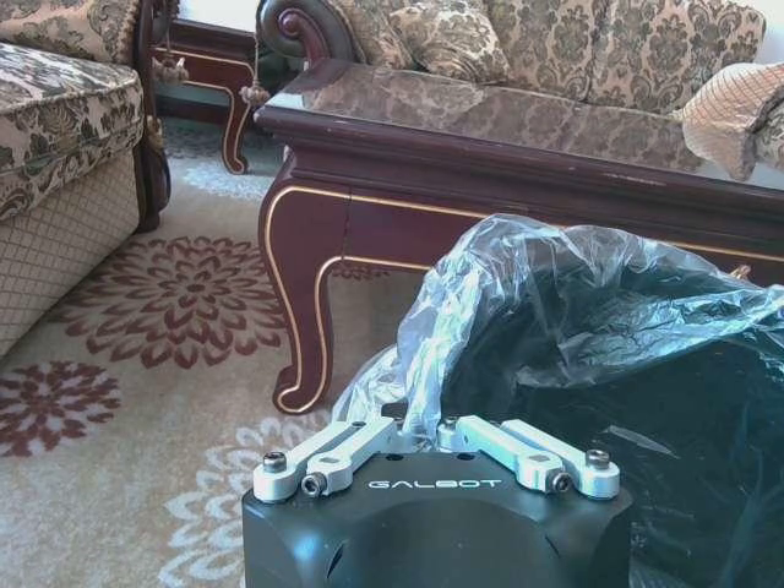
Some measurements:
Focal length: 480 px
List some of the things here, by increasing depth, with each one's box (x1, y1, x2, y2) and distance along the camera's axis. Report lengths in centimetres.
dark wooden coffee table: [256, 60, 784, 413]; 62.8 cm
floral cushion: [0, 43, 143, 221]; 75.1 cm
floral fabric sofa: [0, 0, 167, 358]; 84.1 cm
beige tassel: [152, 32, 190, 85]; 132.7 cm
dark wooden side table: [170, 20, 255, 174]; 166.2 cm
floral cushion: [328, 0, 415, 69]; 168.3 cm
beige tassel: [240, 33, 270, 108]; 168.5 cm
floral cushion: [390, 0, 510, 83]; 190.9 cm
floral cushion: [486, 0, 608, 100]; 214.6 cm
floral cushion: [588, 0, 764, 114]; 217.2 cm
floral fabric sofa: [258, 0, 784, 167]; 217.6 cm

